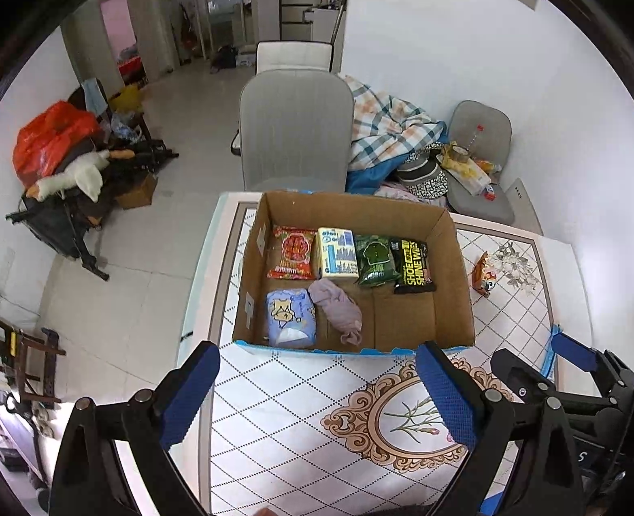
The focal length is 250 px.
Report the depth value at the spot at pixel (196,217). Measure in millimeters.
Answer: 1297
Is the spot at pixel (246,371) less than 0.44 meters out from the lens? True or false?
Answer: true
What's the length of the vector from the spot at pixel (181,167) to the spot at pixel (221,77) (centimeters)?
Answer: 177.8
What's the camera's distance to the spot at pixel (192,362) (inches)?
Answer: 3.3
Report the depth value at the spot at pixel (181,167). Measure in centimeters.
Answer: 149.1
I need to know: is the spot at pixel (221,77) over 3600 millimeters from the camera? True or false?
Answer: false
